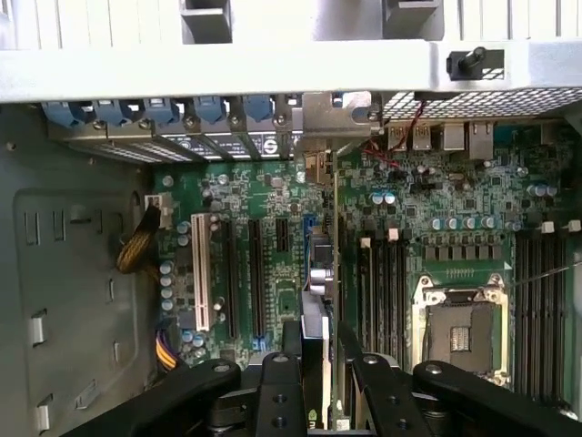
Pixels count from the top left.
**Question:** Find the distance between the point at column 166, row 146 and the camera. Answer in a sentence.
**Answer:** I'd say 19.0 cm.

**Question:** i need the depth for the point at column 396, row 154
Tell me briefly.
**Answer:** Somewhere near 26.7 cm.

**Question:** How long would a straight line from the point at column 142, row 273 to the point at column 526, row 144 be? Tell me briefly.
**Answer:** Estimated: 30.3 cm.

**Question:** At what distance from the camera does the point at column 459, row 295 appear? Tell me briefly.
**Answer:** Somewhere near 27.5 cm.

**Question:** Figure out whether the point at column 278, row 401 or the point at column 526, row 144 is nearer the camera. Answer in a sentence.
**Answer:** The point at column 278, row 401 is closer.

